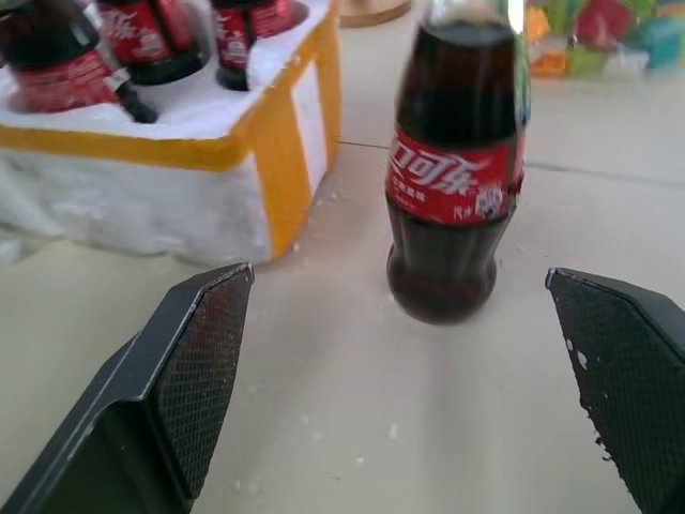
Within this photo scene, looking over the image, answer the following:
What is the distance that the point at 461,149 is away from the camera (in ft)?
0.497

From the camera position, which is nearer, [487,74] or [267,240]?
[487,74]

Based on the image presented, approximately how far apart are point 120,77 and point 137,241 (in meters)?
0.090

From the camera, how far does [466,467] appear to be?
18.2cm

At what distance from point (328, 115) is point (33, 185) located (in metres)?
0.177

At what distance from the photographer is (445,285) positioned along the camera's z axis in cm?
20.9

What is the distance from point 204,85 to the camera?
26.3 centimetres

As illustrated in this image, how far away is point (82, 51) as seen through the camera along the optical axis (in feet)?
0.670

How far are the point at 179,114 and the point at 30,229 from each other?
12.7 centimetres

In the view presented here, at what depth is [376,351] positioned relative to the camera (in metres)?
0.224

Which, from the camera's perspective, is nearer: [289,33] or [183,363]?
[183,363]

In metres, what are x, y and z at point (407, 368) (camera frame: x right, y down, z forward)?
(0.036, 0.058, 0.216)

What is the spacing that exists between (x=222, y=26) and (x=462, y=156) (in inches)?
6.56

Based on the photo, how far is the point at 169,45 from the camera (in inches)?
10.23

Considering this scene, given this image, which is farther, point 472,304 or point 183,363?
point 472,304

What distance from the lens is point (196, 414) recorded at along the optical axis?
0.223ft

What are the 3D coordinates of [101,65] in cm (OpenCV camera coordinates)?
(-12.0, -9.7, 21.3)

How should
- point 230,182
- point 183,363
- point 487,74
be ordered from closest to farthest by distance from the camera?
point 183,363
point 487,74
point 230,182

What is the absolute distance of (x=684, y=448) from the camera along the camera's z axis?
0.199 feet

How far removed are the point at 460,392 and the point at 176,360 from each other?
0.568 feet

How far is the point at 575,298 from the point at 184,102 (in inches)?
9.42

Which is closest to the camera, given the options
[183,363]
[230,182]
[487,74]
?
[183,363]

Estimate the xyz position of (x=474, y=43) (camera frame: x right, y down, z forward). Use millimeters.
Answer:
(45, -69, 135)
